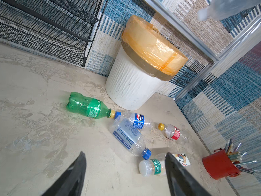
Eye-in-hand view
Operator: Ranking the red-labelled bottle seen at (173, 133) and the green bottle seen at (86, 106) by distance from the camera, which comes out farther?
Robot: red-labelled bottle
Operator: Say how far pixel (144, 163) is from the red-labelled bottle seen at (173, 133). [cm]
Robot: 23.6
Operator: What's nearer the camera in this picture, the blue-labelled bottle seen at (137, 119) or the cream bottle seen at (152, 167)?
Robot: cream bottle
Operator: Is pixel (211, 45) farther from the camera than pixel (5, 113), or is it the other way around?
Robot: pixel (211, 45)
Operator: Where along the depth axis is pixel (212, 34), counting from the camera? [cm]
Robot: 63.0
